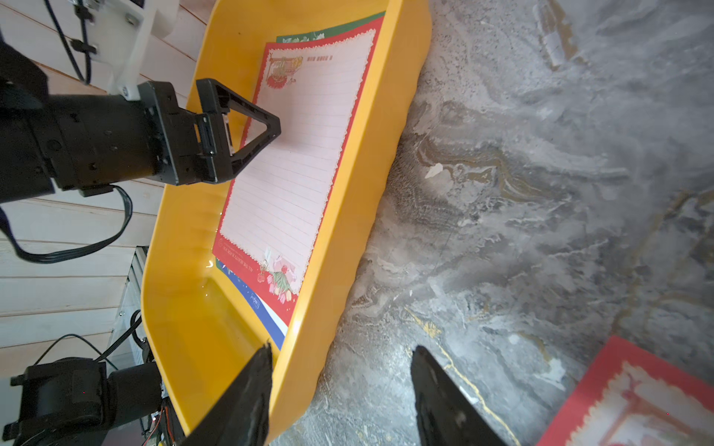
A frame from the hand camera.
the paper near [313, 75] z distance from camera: 24.2 cm
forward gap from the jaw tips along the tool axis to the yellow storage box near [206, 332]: 12.7 cm
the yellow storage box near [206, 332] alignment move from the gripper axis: 14.8 cm left, 13.4 cm down
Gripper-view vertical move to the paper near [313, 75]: Up
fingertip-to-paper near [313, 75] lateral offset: 3.1 cm left
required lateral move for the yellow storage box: Left
